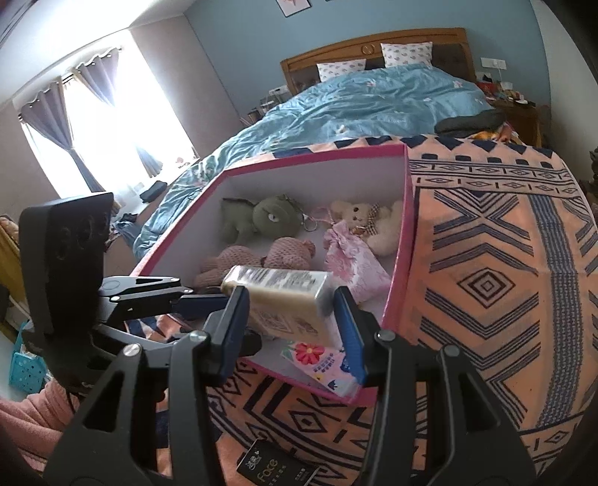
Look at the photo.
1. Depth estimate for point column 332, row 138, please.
About 709 millimetres.
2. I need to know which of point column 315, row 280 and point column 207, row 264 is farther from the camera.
Point column 207, row 264.
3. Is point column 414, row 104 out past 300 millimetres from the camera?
Yep.
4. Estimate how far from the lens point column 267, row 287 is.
About 128 millimetres.
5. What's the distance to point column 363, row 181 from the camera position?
About 265 millimetres.
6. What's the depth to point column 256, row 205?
About 342 millimetres.
